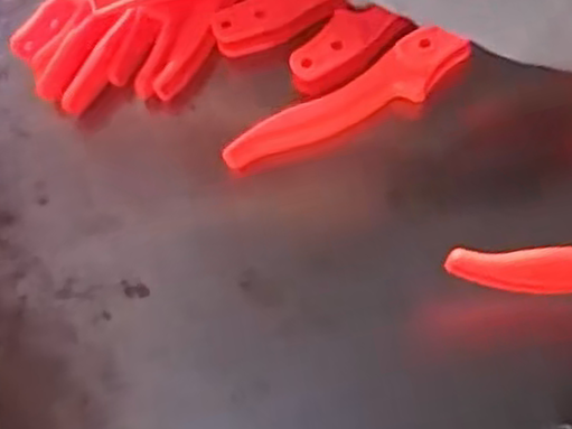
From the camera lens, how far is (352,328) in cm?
36.3

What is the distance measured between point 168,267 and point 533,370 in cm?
16.5

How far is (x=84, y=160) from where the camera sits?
0.40 metres

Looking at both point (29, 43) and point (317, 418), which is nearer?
point (317, 418)

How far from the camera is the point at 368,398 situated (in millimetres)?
354

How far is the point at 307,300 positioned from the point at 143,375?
76mm

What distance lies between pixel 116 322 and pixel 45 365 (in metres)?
0.03

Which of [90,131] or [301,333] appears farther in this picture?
[90,131]

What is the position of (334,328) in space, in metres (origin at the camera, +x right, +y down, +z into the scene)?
(0.022, 0.049, 0.365)

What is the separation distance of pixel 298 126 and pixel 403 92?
0.05 meters

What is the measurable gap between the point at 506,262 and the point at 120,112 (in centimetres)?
21.2

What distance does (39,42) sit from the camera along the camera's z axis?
40.2cm

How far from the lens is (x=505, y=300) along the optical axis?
1.159ft

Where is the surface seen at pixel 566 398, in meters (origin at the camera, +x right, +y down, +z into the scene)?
(0.114, 0.073, 0.335)

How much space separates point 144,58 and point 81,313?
0.12 m

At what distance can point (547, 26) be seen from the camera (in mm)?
260

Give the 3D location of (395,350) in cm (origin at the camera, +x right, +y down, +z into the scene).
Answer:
(4.7, 5.7, 35.7)

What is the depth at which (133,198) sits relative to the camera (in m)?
0.39

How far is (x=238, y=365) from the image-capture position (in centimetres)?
36.6

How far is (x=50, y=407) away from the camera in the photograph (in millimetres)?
364

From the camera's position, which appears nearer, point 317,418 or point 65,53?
point 317,418
